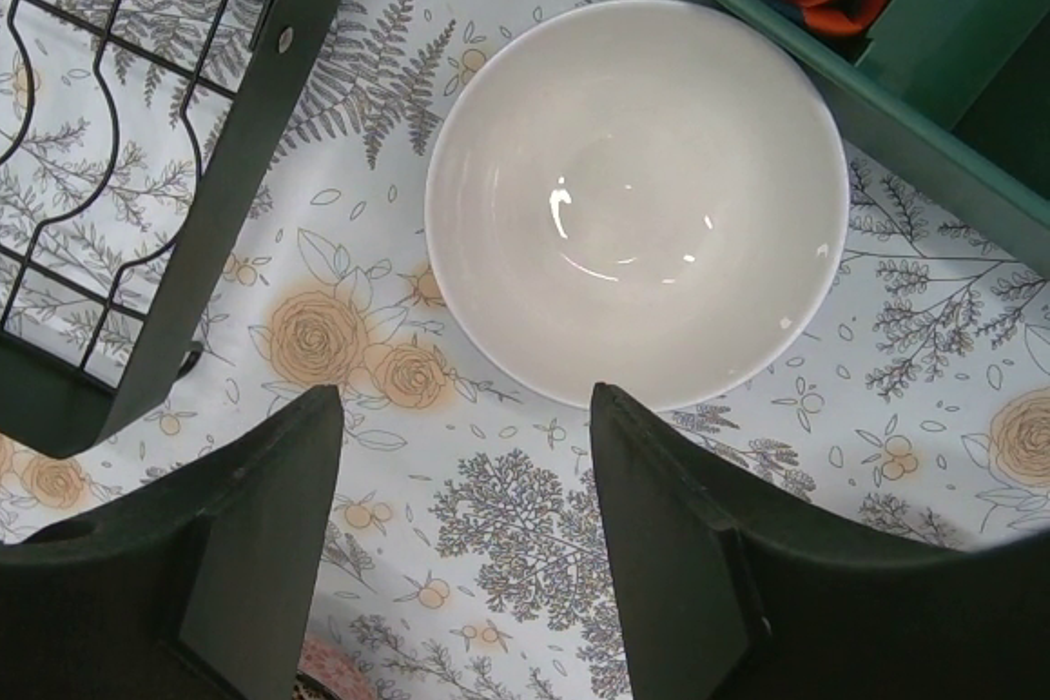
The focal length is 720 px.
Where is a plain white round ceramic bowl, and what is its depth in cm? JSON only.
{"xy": [637, 191], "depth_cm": 25.9}
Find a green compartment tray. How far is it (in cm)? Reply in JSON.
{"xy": [983, 169], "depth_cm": 16.8}
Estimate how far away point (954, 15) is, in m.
0.234
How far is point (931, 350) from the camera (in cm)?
26.0
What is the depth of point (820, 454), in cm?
27.2
